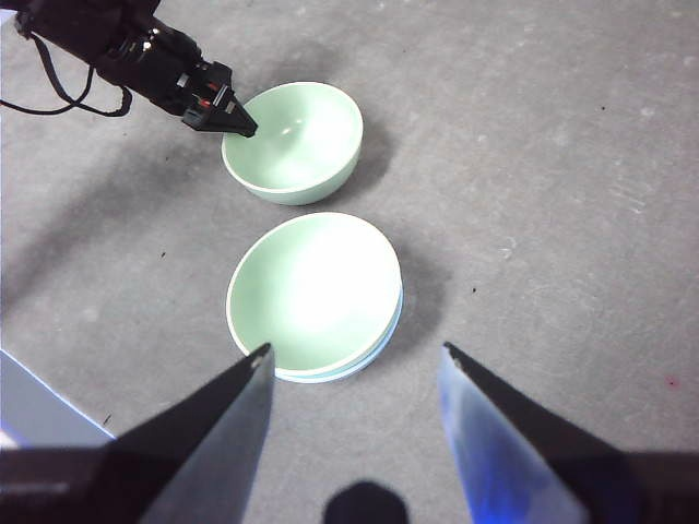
the pale green bowl seen at (301, 153) horizontal offset from tool tip: Left: 6cm.
the pale green bowl seen at (301, 153) camera range: 51cm.
